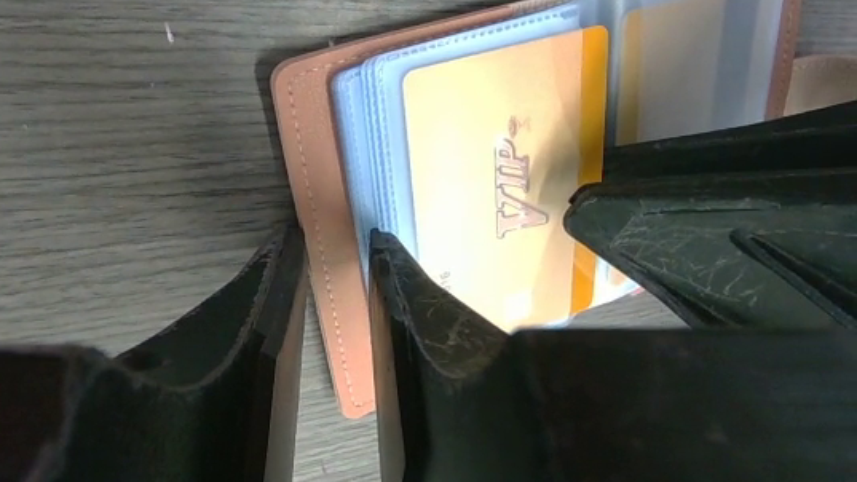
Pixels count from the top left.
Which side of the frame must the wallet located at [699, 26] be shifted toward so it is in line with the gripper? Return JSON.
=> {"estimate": "left"}
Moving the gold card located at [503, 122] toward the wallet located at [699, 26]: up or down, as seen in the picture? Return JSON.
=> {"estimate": "up"}
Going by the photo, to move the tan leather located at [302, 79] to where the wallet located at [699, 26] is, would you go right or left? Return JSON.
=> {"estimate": "right"}
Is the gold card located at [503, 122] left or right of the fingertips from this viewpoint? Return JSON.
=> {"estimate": "right"}
